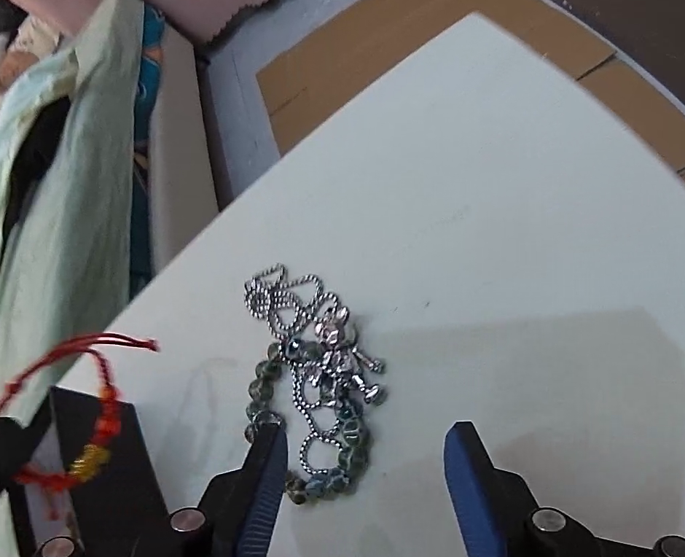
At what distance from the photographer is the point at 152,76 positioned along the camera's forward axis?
0.924 m

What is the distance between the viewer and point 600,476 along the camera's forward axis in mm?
110

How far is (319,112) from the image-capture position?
38.19 inches

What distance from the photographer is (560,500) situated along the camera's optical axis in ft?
0.376

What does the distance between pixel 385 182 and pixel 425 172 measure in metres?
0.019

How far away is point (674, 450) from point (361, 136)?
18.9cm

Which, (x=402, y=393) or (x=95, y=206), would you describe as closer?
(x=402, y=393)

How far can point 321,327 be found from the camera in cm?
18.8

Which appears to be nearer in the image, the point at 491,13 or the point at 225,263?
the point at 225,263

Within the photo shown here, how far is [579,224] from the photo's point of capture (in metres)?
0.140

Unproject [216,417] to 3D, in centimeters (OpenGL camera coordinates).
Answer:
(-6.2, -6.7, -20.7)

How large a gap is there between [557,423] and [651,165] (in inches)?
3.82

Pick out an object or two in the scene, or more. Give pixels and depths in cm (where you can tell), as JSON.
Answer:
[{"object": "table", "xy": [500, 185], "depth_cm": 16.4}, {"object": "green bead bracelet", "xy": [333, 469]}, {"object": "box", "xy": [100, 462]}, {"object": "silver ball chain", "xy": [311, 345]}, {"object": "red cord bracelet", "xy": [92, 404]}]

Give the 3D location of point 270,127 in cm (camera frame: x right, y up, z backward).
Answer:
(-17.6, 37.2, -105.1)

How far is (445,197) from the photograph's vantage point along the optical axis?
6.93 inches

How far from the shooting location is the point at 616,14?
21.44 inches

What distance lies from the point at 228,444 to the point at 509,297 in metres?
0.142

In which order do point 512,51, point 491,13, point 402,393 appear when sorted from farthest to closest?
point 491,13
point 512,51
point 402,393
